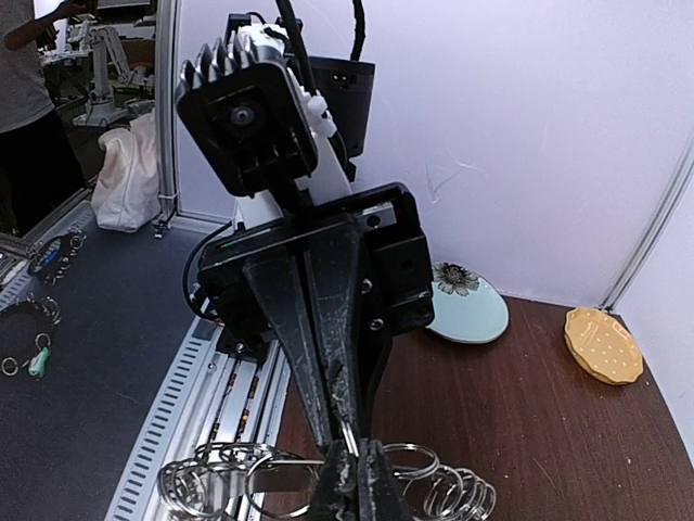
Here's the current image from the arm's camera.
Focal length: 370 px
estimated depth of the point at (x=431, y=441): 412 mm
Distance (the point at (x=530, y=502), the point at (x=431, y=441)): 156 mm
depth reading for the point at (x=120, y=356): 415 mm
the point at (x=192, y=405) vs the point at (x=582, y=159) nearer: the point at (x=192, y=405)
